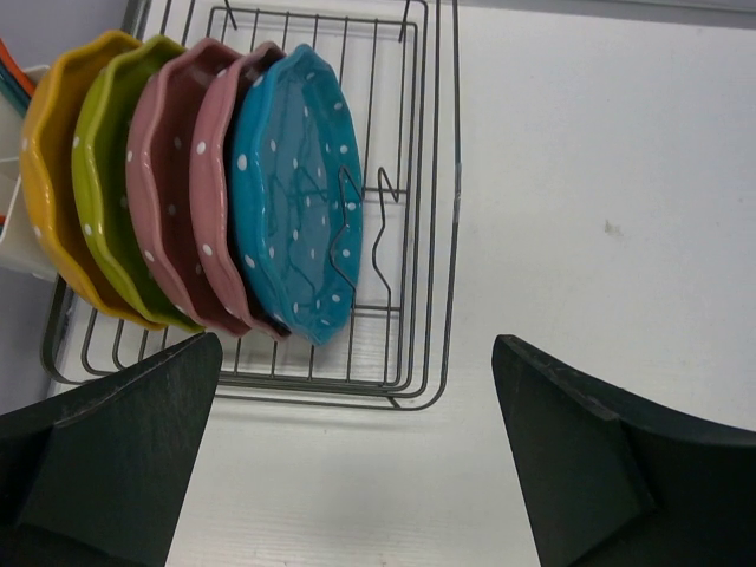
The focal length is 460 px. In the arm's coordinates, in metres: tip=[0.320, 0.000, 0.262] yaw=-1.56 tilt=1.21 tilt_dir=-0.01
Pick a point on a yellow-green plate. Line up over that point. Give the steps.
Yellow-green plate: at (100, 177)
Where the gripper would land: (351, 406)
Gap right in the picture: about -0.132 m
Gap up in the picture: about 0.098 m
Picture right, in the arm's axes = (cos(yaw), sin(yaw)) = (cos(-1.56), sin(-1.56)) = (0.011, -1.000)
Picture up, in the arm's axes = (-sin(yaw), cos(yaw)) = (1.000, 0.011)
Move = gap right * picture right + gap up * picture up = -0.132 * (0.011, -1.000) + 0.098 * (1.000, 0.011) = (0.097, 0.133) m
Target = tip + move = (0.320, 0.000) + (0.097, 0.133) = (0.417, 0.133) m
Distance to move = sqrt(0.097^2 + 0.133^2) = 0.165 m
Lined up before the move (within 0.02 m)? 0.165 >= 0.02, so no
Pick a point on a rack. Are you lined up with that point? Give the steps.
Rack: at (431, 236)
Where the gripper would land: (351, 406)
Gap right in the picture: about 0.068 m
Gap up in the picture: about 0.144 m
Picture right, in the arm's axes = (cos(yaw), sin(yaw)) = (cos(-1.56), sin(-1.56)) = (0.011, -1.000)
Picture up, in the arm's axes = (-sin(yaw), cos(yaw)) = (1.000, 0.011)
Move = gap right * picture right + gap up * picture up = 0.068 * (0.011, -1.000) + 0.144 * (1.000, 0.011) = (0.145, -0.066) m
Target = tip + move = (0.320, 0.000) + (0.145, -0.066) = (0.465, -0.066) m
Distance to move = sqrt(0.145^2 + (-0.066)^2) = 0.159 m
Lined up (within 0.02 m)? 0.159 >= 0.02, so no
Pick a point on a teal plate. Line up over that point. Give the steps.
Teal plate: at (297, 189)
Where the gripper would land: (351, 406)
Gap right in the picture: about -0.039 m
Gap up in the picture: about 0.127 m
Picture right, in the arm's axes = (cos(yaw), sin(yaw)) = (cos(-1.56), sin(-1.56)) = (0.011, -1.000)
Picture up, in the arm's axes = (-sin(yaw), cos(yaw)) = (1.000, 0.011)
Move = gap right * picture right + gap up * picture up = -0.039 * (0.011, -1.000) + 0.127 * (1.000, 0.011) = (0.127, 0.040) m
Target = tip + move = (0.320, 0.000) + (0.127, 0.040) = (0.447, 0.040) m
Distance to move = sqrt(0.127^2 + 0.040^2) = 0.133 m
Lined up before the move (within 0.02 m)? 0.133 >= 0.02, so no
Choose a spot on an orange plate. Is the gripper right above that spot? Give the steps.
Orange plate: at (41, 177)
Where the gripper would land: (351, 406)
Gap right in the picture: about -0.159 m
Gap up in the picture: about 0.096 m
Picture right, in the arm's axes = (cos(yaw), sin(yaw)) = (cos(-1.56), sin(-1.56)) = (0.011, -1.000)
Picture up, in the arm's axes = (-sin(yaw), cos(yaw)) = (1.000, 0.011)
Move = gap right * picture right + gap up * picture up = -0.159 * (0.011, -1.000) + 0.096 * (1.000, 0.011) = (0.094, 0.160) m
Target = tip + move = (0.320, 0.000) + (0.094, 0.160) = (0.414, 0.160) m
Distance to move = sqrt(0.094^2 + 0.160^2) = 0.186 m
Lined up (within 0.02 m)? 0.186 >= 0.02, so no
